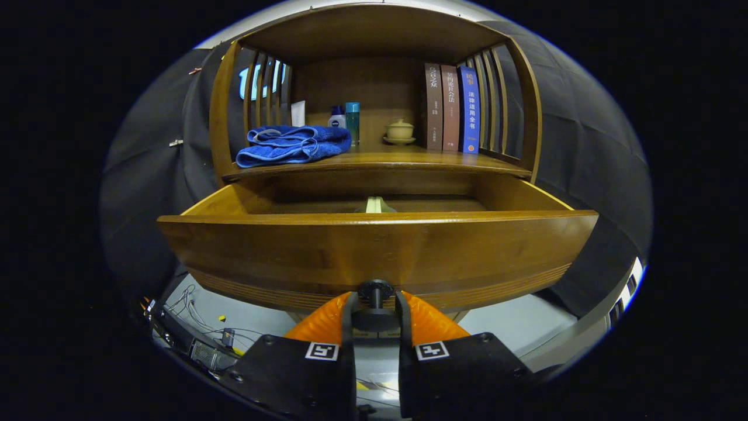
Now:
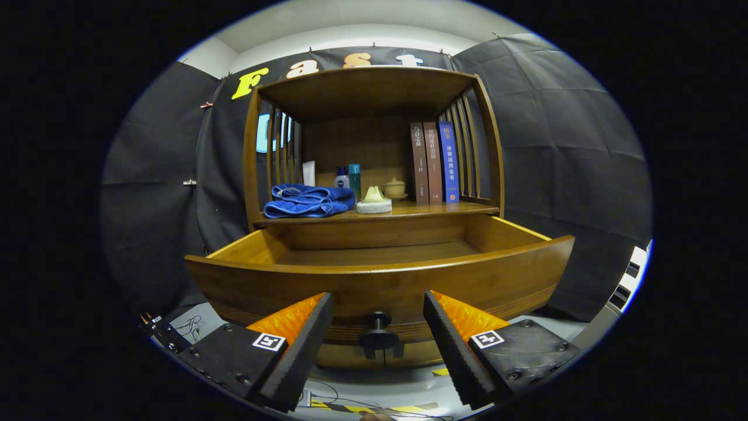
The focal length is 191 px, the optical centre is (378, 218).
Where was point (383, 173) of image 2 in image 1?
[388, 115]
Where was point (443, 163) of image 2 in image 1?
[463, 109]
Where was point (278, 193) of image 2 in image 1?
[254, 137]
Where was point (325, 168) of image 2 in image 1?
[318, 108]
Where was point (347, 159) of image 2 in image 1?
[345, 99]
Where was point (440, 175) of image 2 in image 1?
[459, 121]
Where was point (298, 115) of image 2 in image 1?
[288, 57]
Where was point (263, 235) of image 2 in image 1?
[235, 190]
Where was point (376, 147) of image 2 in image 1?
[381, 87]
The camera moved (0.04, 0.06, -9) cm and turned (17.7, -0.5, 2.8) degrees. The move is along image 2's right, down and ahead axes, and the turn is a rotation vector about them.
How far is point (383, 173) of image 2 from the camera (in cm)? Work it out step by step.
Match in image 1: (388, 115)
Lens distortion: too large to triangulate
Estimated depth ≈ 67.0 cm
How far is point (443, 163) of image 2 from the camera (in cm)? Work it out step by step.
Match in image 1: (463, 109)
Lens distortion: too large to triangulate
Estimated depth ≈ 48.5 cm
